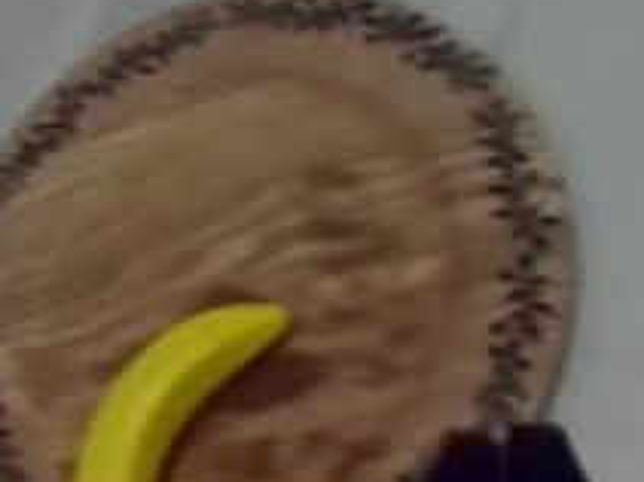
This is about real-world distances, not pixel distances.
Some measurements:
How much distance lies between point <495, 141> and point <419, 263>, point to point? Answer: 6.2 cm
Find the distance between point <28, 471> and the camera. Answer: 51.0 cm
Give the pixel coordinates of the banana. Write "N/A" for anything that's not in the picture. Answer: <120, 462>
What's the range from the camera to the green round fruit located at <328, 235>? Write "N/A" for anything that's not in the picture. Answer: N/A
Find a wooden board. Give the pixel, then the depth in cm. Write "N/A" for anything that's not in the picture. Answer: <288, 181>, 53.4 cm
